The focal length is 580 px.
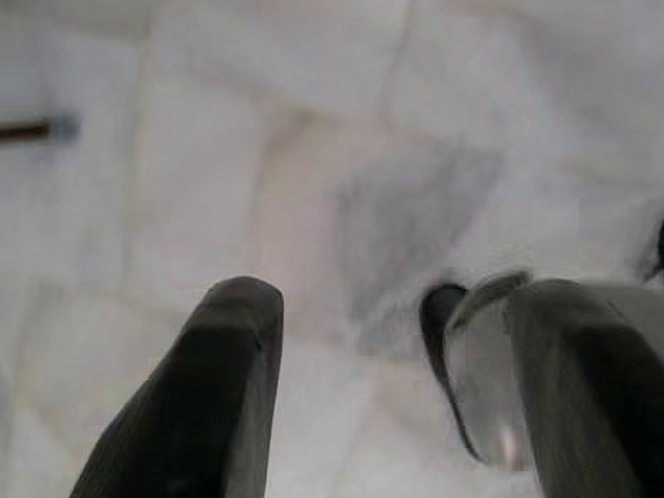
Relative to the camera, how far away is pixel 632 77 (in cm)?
59.1

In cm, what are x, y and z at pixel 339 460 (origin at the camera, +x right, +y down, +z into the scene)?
(0.9, 23.6, 63.8)

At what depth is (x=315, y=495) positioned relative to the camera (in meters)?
0.642

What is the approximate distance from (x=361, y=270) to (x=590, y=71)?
31.8 centimetres

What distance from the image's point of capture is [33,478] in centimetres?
68.9

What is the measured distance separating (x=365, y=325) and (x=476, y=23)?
1.117 feet

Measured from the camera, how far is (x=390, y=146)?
24.33 inches

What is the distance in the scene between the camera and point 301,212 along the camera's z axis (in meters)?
0.631

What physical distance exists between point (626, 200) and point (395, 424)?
0.345 metres

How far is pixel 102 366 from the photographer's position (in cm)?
66.6

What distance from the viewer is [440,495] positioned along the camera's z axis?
0.627 meters

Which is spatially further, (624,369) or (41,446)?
(41,446)

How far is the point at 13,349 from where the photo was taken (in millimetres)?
680

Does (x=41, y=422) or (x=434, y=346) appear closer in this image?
(x=434, y=346)

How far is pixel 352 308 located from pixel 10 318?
1.301ft

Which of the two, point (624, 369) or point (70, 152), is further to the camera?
point (70, 152)

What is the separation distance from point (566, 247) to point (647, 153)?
0.128 metres

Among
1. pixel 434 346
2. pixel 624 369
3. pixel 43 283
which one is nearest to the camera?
pixel 624 369

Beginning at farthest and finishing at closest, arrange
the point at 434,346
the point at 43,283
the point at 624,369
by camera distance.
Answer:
the point at 43,283, the point at 434,346, the point at 624,369

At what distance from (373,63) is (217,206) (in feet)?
0.746

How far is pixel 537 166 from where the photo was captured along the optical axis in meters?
0.604

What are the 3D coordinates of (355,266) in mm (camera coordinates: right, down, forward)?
(26, 19, 628)

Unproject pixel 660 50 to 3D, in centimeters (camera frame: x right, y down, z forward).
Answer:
(34.0, -20.6, 58.7)
